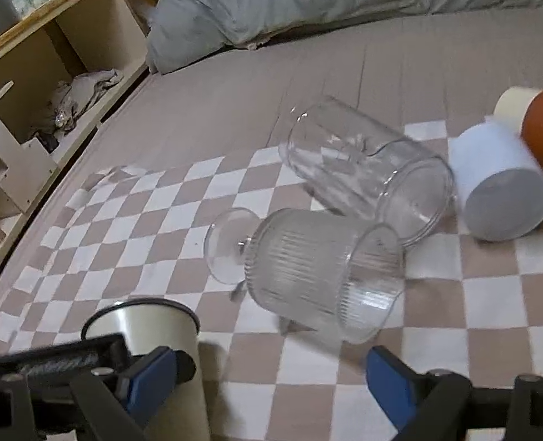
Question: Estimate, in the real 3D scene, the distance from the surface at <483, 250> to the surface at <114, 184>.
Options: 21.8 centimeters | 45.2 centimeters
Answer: 45.2 centimeters

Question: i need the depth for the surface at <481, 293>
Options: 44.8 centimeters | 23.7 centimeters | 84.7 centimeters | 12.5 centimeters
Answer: 23.7 centimeters

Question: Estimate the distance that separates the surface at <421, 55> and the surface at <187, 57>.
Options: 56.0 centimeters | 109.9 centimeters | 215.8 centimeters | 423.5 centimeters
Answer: 56.0 centimeters

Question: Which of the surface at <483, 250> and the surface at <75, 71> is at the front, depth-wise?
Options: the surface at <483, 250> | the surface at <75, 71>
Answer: the surface at <483, 250>

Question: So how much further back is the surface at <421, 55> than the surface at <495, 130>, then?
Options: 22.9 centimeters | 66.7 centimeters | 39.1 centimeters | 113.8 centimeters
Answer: 39.1 centimeters

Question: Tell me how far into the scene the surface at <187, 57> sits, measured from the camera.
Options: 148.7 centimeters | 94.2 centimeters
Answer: 94.2 centimeters

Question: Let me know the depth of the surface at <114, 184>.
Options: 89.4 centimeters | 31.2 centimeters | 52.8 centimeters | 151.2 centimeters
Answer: 52.8 centimeters

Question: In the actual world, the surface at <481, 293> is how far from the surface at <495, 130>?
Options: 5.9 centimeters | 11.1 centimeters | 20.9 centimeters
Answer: 11.1 centimeters

